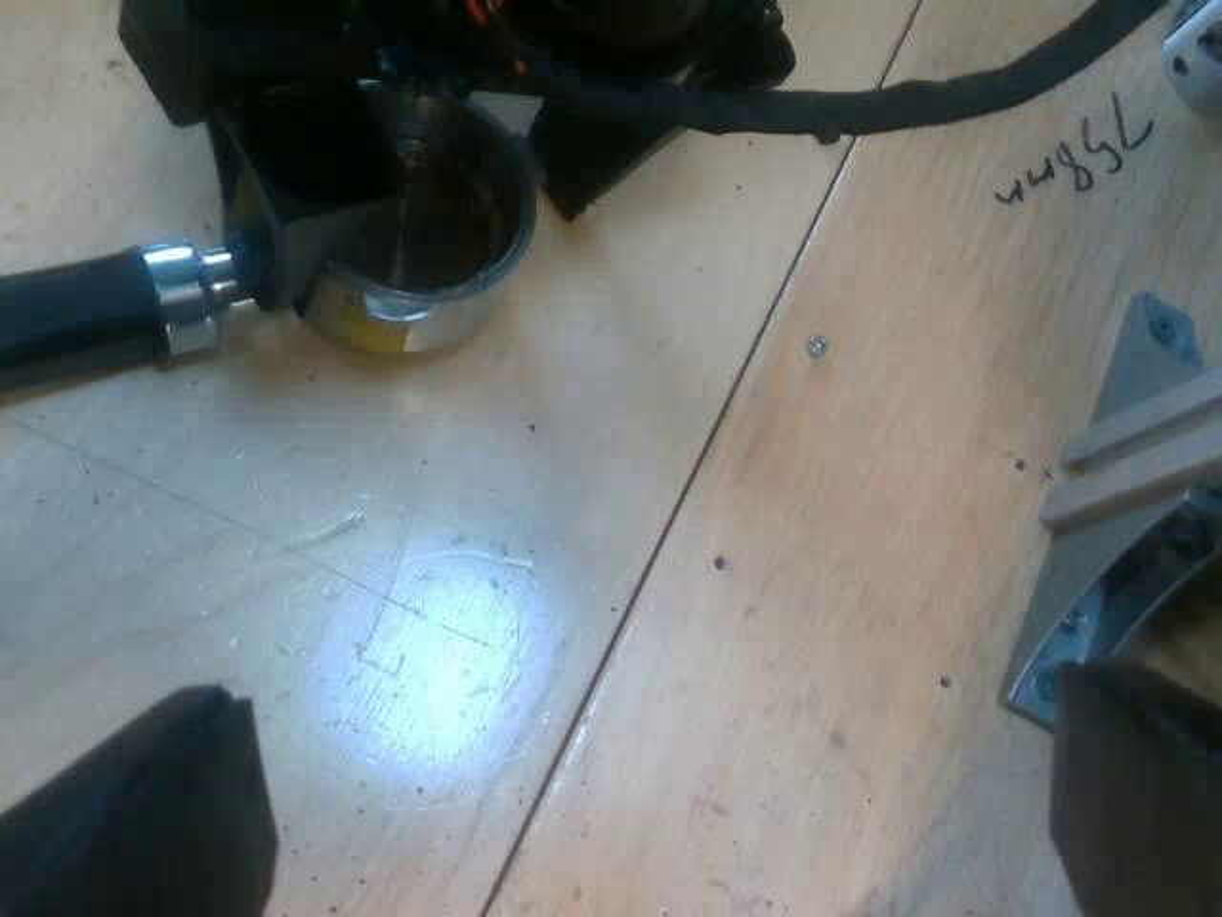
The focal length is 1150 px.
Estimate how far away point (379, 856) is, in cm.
27.1
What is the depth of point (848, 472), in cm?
32.6
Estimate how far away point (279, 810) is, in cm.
26.8
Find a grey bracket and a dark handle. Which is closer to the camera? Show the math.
Grey bracket: at (1114, 572), depth ≈ 31.8 cm
Dark handle: at (86, 316), depth ≈ 25.9 cm
Depths: 25.9 < 31.8
Closer: dark handle
